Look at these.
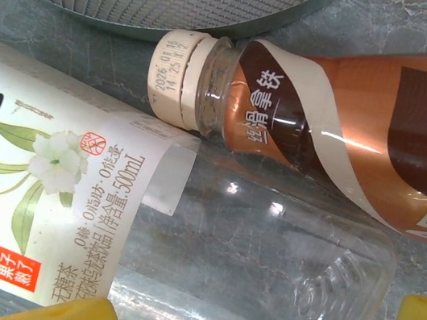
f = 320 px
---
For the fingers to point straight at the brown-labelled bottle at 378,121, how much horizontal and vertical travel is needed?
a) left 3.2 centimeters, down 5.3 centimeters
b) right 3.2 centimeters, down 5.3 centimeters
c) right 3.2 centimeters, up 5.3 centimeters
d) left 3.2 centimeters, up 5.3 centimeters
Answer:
c) right 3.2 centimeters, up 5.3 centimeters
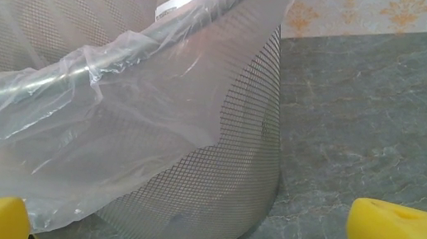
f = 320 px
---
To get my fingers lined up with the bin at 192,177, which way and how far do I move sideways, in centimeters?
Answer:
right 0.3 centimeters
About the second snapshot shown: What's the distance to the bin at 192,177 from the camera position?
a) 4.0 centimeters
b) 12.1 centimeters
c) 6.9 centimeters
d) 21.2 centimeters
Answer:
d) 21.2 centimeters
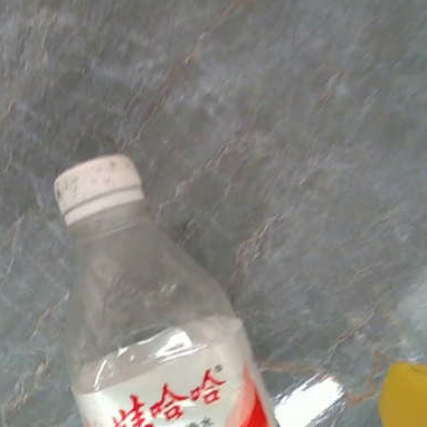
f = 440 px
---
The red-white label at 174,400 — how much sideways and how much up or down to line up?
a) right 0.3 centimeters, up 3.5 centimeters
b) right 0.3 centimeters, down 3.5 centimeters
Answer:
b) right 0.3 centimeters, down 3.5 centimeters
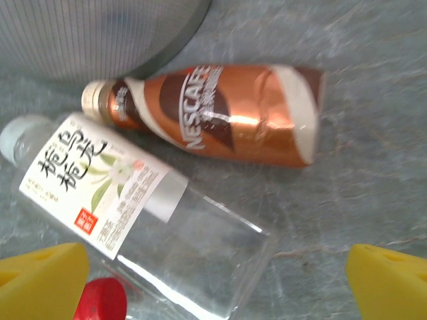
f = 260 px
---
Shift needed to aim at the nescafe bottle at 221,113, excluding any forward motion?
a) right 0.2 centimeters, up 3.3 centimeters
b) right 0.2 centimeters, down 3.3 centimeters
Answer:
a) right 0.2 centimeters, up 3.3 centimeters
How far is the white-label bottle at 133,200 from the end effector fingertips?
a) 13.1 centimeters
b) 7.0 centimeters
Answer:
b) 7.0 centimeters
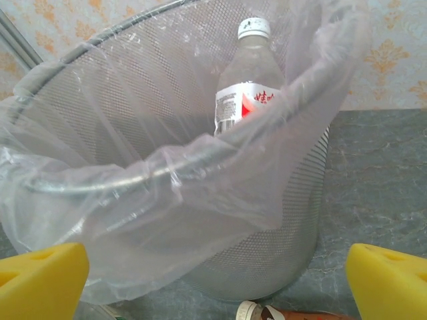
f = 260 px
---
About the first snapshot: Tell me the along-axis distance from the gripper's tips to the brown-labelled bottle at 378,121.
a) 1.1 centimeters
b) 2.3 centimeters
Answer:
a) 1.1 centimeters
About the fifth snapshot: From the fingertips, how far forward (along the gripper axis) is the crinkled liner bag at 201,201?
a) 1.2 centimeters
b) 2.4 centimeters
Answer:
b) 2.4 centimeters
